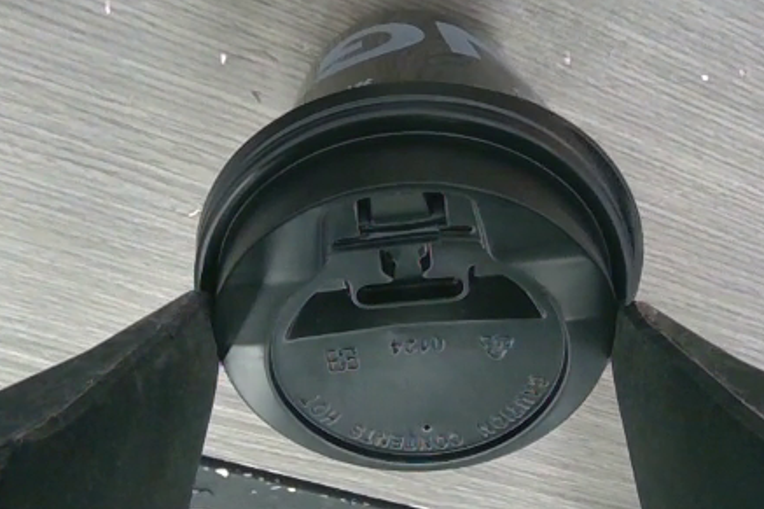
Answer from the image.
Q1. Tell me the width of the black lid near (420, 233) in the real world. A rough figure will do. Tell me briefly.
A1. I'd estimate 8cm.

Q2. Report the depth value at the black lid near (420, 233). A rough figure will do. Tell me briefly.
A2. Roughly 13cm from the viewpoint.

